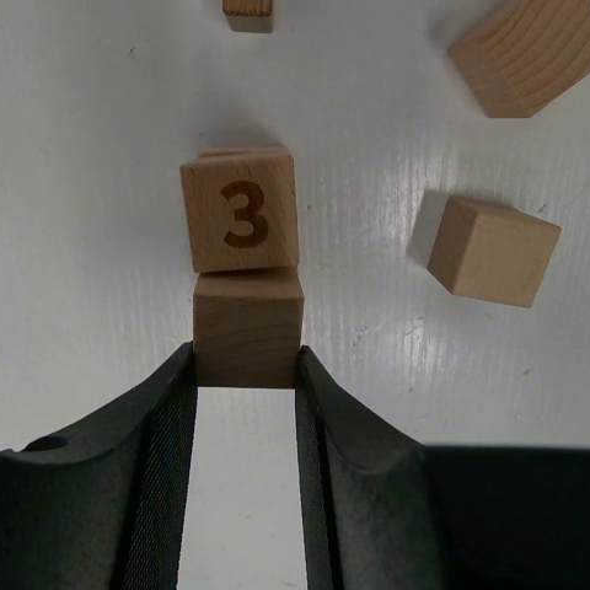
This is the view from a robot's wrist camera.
- To wedge a folded napkin into the gap between the plain cube at <250, 310> and the plain wood block at <520, 58>, which side of the plain cube at <250, 310> should it go against, from the camera's view: right or left?
- right
- If this image were rotated 180 degrees, on which side of the plain wood block at <520, 58> would the plain cube at <250, 310> be, left or right?
- right
